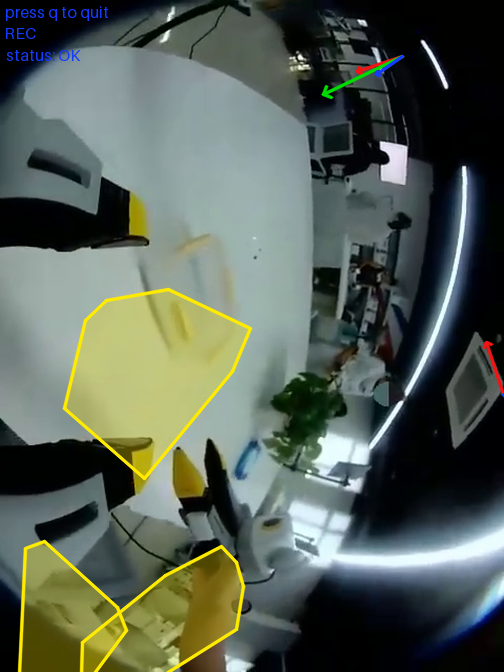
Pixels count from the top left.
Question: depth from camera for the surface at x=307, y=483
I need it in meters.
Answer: The camera is 3.82 meters from the surface at x=307, y=483.

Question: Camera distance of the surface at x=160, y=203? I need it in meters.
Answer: Its depth is about 0.25 meters.

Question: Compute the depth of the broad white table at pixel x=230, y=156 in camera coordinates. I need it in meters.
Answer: About 0.33 meters from the camera.

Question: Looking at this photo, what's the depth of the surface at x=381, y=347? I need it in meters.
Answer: Approximately 5.08 meters.

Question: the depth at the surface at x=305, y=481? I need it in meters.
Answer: 3.86 meters, roughly.

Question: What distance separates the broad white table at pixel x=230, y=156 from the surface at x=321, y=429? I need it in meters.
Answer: That's roughly 0.87 meters.

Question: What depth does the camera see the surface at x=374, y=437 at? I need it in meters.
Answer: About 4.67 meters from the camera.

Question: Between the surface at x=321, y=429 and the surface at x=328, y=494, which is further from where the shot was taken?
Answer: I think the surface at x=328, y=494.

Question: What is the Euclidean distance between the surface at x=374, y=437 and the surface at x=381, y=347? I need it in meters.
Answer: Estimated: 2.34 meters.

